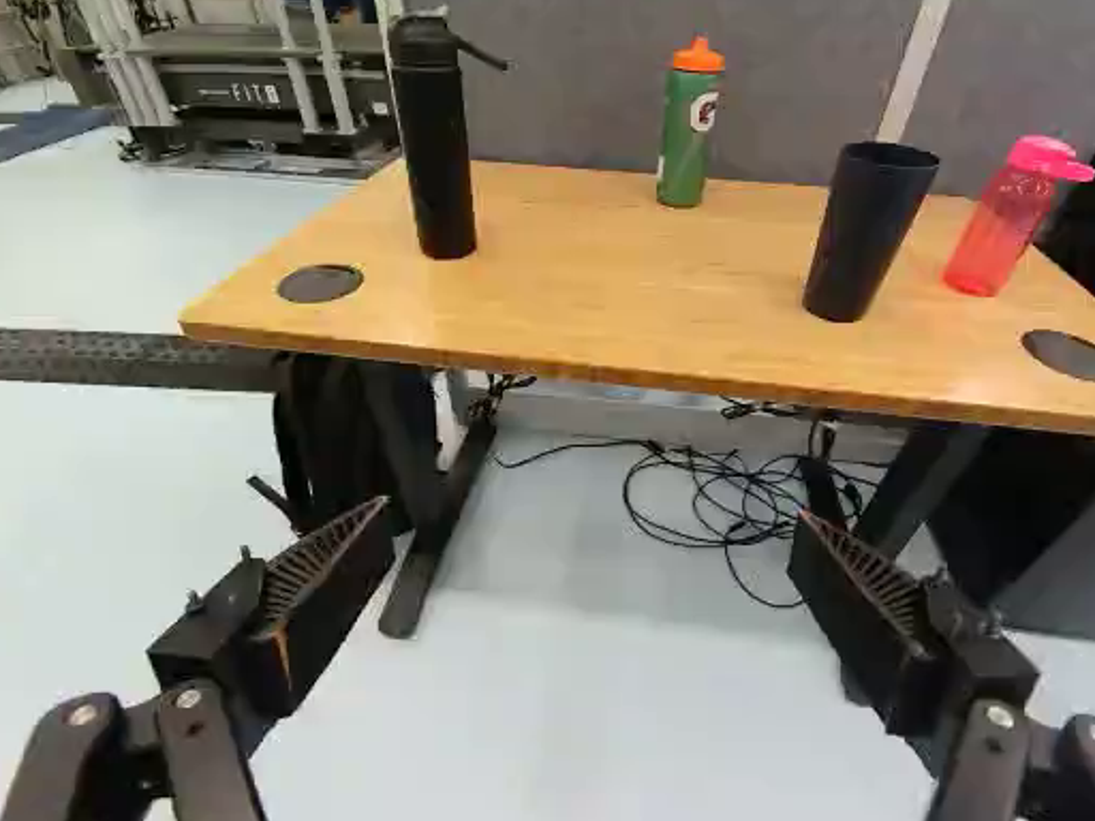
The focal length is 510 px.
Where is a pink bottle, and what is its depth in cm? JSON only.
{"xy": [1008, 223], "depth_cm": 56.0}
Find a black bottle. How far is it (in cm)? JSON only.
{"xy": [435, 146], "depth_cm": 55.5}
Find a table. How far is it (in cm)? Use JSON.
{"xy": [595, 306], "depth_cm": 56.6}
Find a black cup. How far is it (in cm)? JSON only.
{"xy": [867, 236], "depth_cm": 49.0}
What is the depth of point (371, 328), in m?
0.52
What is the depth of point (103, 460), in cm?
131.8
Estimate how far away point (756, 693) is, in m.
0.92
